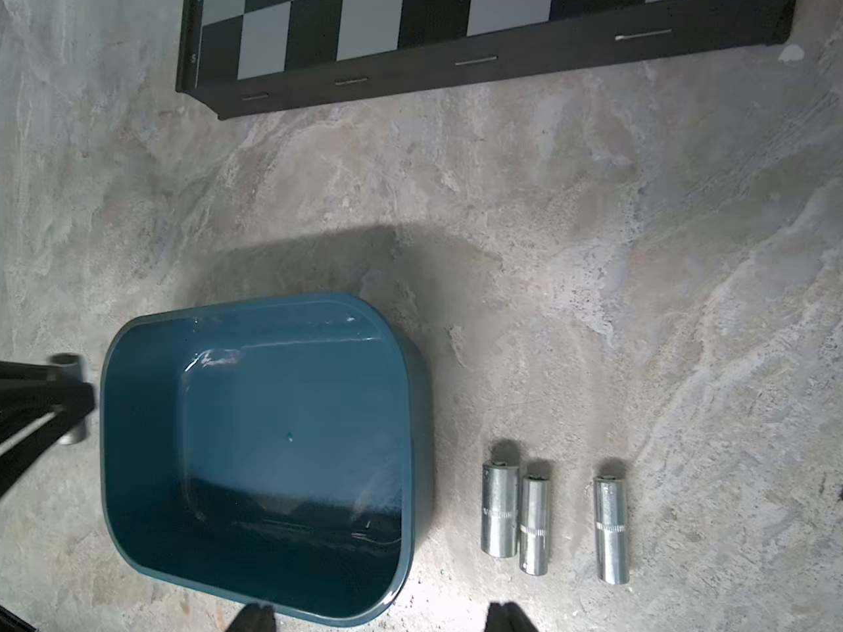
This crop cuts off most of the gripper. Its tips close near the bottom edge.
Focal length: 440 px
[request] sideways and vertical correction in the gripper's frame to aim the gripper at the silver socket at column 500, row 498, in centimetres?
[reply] right by 6.7; down by 7.3
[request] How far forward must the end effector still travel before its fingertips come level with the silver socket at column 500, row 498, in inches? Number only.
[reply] 4.8
